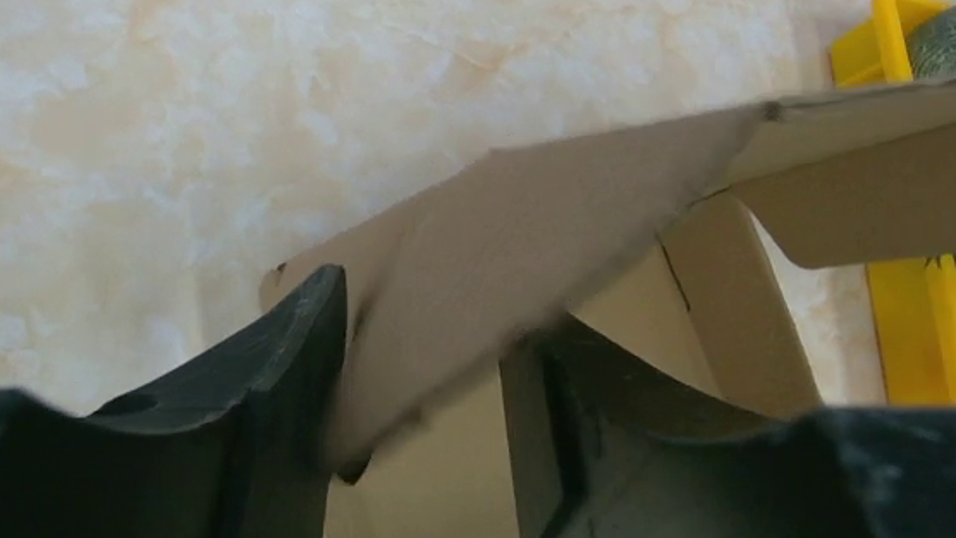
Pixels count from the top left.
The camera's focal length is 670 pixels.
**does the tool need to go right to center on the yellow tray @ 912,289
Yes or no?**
Yes

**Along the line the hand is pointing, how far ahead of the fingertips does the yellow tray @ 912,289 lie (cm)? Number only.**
14.9

